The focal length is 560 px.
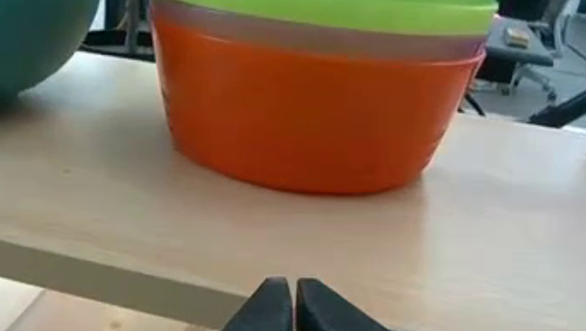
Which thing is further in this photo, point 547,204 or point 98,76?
point 98,76

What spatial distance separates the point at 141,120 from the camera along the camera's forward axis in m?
0.227

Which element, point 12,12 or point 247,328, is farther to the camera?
point 12,12

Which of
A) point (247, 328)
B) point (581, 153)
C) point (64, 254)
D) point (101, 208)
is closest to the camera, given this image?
point (247, 328)

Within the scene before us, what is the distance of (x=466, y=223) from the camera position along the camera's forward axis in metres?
0.178

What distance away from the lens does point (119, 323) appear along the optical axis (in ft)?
1.069

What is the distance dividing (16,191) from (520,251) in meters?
0.145

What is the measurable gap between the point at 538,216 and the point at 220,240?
111mm

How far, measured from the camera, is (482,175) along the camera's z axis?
0.223m

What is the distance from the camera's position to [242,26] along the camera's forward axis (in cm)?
15.5

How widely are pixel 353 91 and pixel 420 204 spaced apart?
4.9 cm

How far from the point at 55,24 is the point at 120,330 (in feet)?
0.652

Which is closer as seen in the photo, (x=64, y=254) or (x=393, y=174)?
(x=64, y=254)

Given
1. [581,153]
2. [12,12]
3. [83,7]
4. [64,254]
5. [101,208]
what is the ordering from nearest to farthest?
[64,254] < [101,208] < [12,12] < [83,7] < [581,153]

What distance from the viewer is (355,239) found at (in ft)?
0.510

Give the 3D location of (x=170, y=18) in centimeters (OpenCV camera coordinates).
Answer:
(-3.8, -4.5, 17.0)

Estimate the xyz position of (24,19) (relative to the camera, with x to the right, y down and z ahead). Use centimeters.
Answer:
(-8.7, -4.7, 17.5)

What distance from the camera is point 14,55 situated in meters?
0.183

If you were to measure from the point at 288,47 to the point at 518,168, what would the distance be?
12.9cm

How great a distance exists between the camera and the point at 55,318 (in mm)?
320

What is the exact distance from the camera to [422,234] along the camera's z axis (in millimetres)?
165

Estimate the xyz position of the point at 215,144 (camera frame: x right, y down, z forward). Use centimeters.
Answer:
(-2.5, -0.6, 17.9)

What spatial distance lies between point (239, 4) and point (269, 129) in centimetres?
3.7
